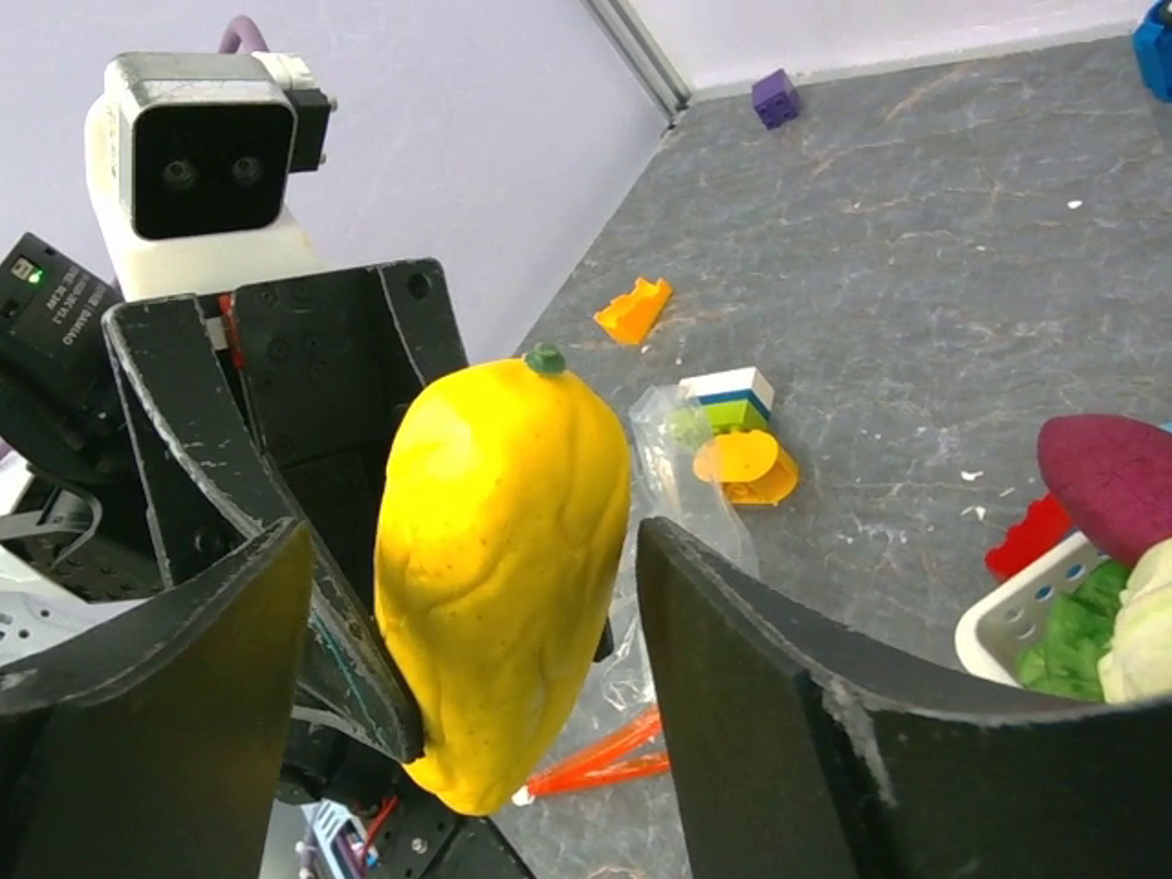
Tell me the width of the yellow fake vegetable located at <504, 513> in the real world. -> 4.3cm.
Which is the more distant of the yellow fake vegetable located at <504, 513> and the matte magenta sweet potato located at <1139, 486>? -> The matte magenta sweet potato.
